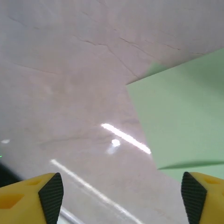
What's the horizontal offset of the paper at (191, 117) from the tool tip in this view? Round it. 0.07 m to the right
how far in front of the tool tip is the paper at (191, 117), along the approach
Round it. ~0.09 m
